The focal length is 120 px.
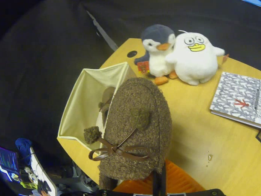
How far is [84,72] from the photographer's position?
0.42 m

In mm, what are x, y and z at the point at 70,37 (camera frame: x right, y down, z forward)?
(-458, -505, 707)

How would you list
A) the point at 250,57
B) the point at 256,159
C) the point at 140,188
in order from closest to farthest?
the point at 140,188
the point at 256,159
the point at 250,57

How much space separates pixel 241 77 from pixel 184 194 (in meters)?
0.41

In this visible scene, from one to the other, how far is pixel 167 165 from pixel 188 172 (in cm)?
25.9

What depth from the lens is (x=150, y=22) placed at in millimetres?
552

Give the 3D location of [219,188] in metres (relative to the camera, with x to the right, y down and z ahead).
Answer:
(0.241, 0.301, 0.188)

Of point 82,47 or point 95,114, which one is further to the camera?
point 82,47

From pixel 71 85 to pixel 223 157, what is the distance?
1064 millimetres

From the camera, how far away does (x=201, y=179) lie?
236 millimetres

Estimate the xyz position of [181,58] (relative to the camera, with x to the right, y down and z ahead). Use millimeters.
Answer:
(134, -131, 309)

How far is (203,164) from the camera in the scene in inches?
10.10

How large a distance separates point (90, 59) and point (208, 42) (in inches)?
34.45

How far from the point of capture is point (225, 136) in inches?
10.16

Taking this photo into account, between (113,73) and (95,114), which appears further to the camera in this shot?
(95,114)

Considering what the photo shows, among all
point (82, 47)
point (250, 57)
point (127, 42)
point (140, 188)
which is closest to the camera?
point (140, 188)

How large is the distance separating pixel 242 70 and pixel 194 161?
1.370 feet

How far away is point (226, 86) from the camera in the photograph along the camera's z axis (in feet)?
0.95

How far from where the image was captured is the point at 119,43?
0.91m

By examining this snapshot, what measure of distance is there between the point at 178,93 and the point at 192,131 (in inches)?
5.92

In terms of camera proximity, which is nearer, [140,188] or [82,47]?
[140,188]

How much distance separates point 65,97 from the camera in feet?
3.04

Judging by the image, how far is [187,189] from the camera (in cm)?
6.0
